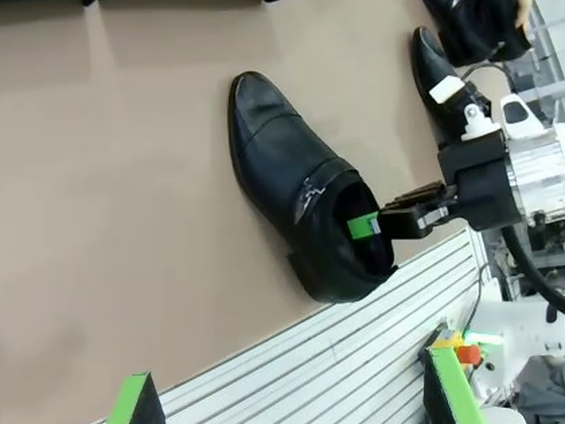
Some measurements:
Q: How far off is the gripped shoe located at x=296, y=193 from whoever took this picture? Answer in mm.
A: The gripped shoe located at x=296, y=193 sits about 489 millimeters away.
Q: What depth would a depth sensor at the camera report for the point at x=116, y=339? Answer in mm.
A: It's roughly 411 millimeters from the lens.
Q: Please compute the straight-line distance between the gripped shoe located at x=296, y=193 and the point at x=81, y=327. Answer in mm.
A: My estimate is 243 millimeters.
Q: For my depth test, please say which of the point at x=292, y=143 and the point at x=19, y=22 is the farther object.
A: The point at x=292, y=143 is farther.
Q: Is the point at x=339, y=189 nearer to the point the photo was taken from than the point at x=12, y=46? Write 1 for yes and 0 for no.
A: 0
